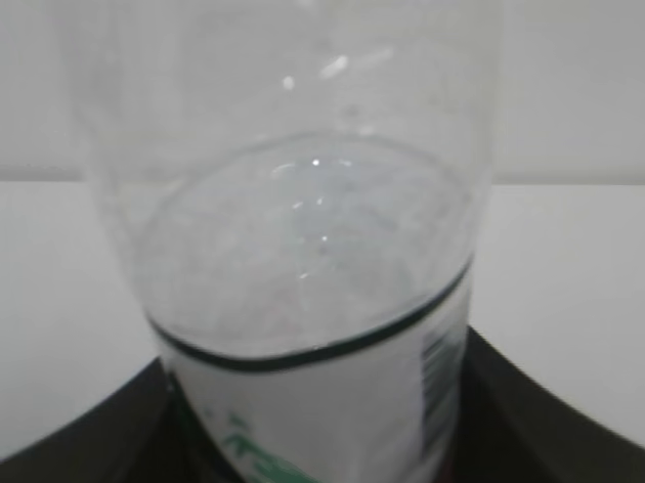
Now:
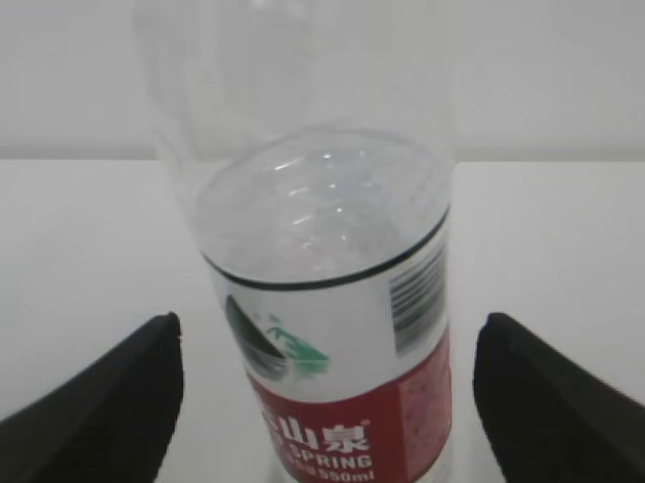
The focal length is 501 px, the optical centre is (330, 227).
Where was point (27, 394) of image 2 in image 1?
out of view
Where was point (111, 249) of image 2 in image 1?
[32, 273]
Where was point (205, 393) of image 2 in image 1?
hidden
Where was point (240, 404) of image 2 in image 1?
hidden
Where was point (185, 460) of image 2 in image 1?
hidden
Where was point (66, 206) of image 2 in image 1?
out of view
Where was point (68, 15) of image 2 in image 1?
out of view
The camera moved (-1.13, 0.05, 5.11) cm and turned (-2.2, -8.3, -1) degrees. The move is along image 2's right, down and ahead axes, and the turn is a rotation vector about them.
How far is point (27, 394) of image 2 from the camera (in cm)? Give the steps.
Same point in image 1: out of view, so can't triangulate
Depth: about 24.5 cm
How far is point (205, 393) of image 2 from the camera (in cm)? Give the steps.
Same point in image 1: hidden, so can't triangulate
Depth: about 23.1 cm
